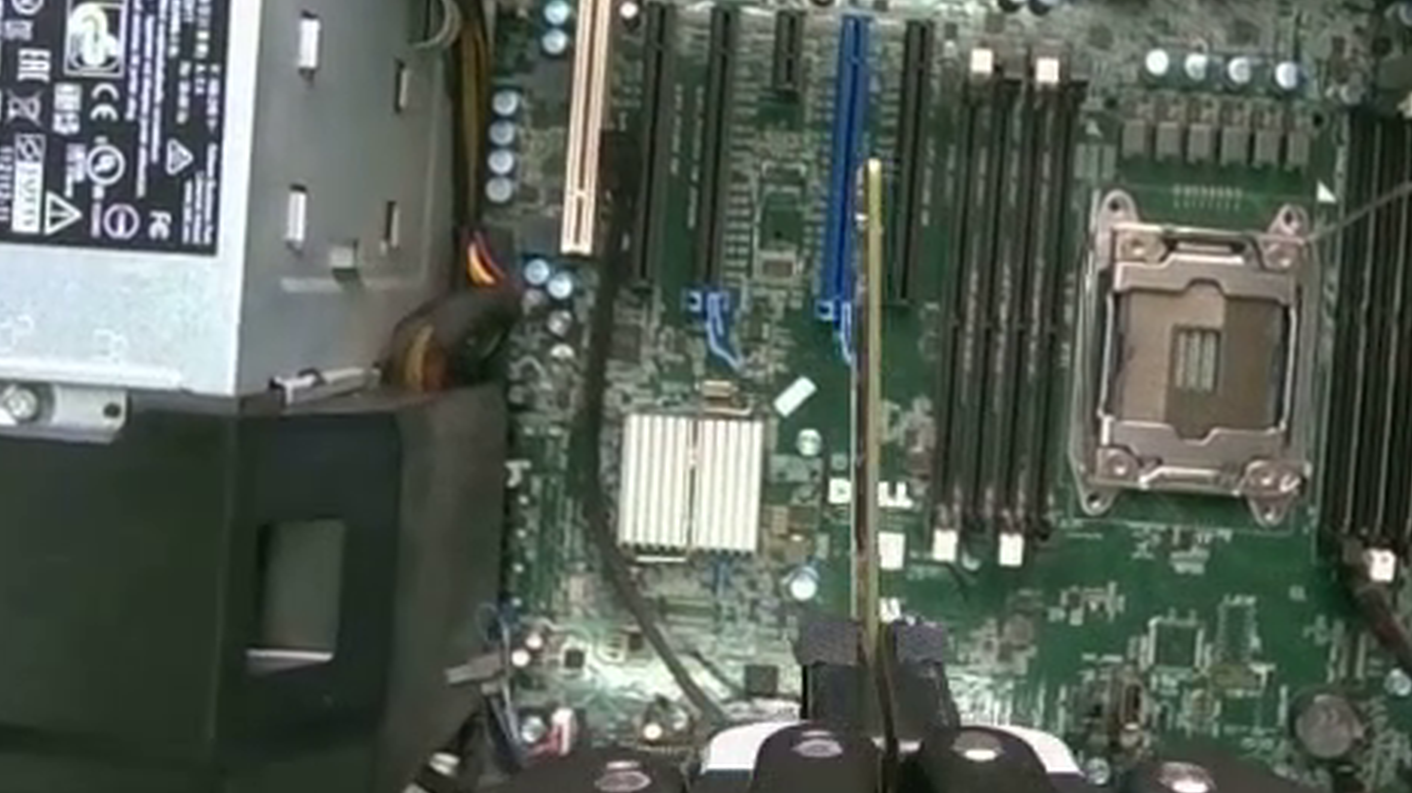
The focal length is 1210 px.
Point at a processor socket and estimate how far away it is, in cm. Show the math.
Position in the image: (1190, 343)
Opposite edges: (1186, 491), (1201, 229)
Size in the image = sqrt((1201 - 1186)^2 + (491 - 229)^2) = 262 px
Actual size: about 8.3 cm
Depth = focal length * actual size / size in the image = 1210 * 8.3 / 262 = 38.3 cm
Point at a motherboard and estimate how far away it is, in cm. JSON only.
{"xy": [1172, 129], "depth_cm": 37.6}
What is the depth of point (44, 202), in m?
0.240
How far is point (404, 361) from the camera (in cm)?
31.6
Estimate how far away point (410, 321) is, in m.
0.318
